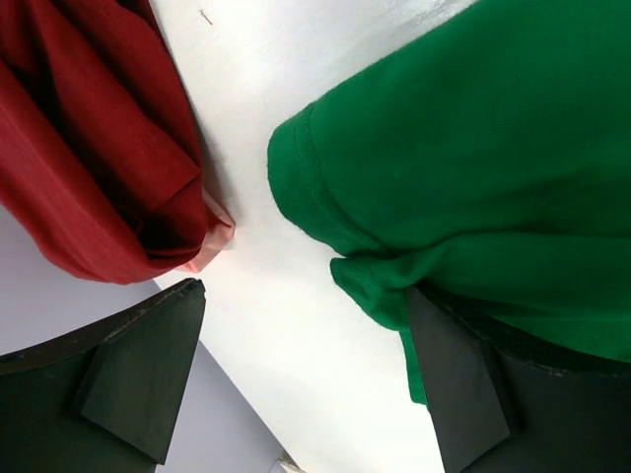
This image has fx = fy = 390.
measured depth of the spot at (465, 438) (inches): 3.6
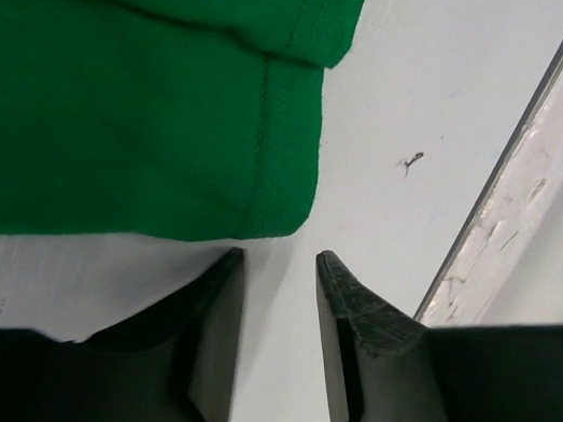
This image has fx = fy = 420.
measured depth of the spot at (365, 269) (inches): 8.3
